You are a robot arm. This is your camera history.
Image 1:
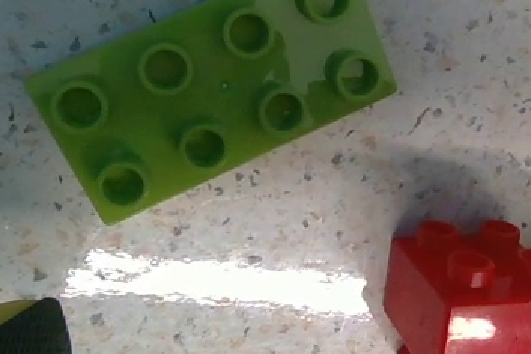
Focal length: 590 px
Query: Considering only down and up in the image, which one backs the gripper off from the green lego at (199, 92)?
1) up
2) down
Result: 2)
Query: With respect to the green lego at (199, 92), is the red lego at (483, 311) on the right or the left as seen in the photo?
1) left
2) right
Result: 2)
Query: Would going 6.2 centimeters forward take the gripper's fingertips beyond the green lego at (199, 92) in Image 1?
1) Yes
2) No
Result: 1)
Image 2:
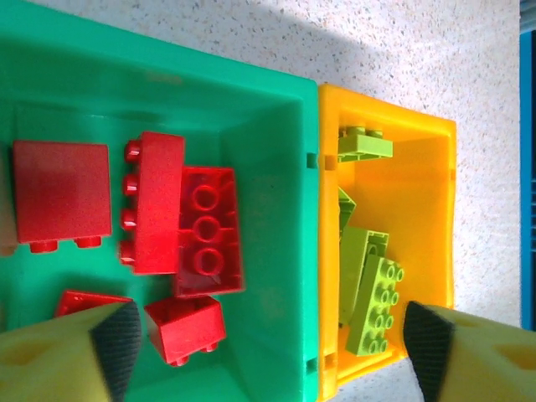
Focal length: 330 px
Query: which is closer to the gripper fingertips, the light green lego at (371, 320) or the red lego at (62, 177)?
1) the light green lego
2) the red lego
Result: 2)
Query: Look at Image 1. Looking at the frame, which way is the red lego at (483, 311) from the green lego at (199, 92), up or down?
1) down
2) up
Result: 1)
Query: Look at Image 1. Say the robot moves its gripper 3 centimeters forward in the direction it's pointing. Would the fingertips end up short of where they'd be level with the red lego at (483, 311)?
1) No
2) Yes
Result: 1)
